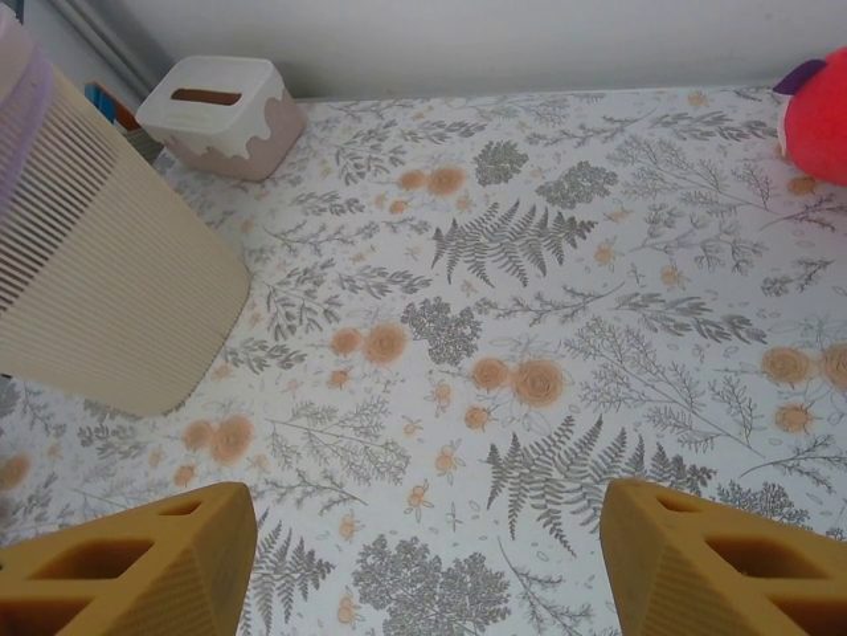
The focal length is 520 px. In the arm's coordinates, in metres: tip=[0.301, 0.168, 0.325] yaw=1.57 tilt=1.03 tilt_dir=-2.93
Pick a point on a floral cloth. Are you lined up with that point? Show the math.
Floral cloth: at (524, 301)
Where the gripper would land, going straight down: (579, 594)
Error right in the picture ~ -0.013 m
Error up in the picture ~ 0.231 m
Picture right, in the arm's axes = (cos(yaw), sin(yaw)) = (cos(1.57), sin(1.57)) = (0.001, 1.000)
Picture up, in the arm's axes = (-sin(yaw), cos(yaw)) = (-1.000, 0.001)
Move = error right * picture right + error up * picture up = -0.013 * (0.001, 1.000) + 0.231 * (-1.000, 0.001) = (-0.231, -0.013) m
Target = tip + move = (0.301, 0.168) + (-0.231, -0.013) = (0.070, 0.155) m
Length of the move = sqrt((-0.231)**2 + (-0.013)**2) = 0.231 m
Lined up (within 0.02 m)? 0.231 >= 0.02, so no
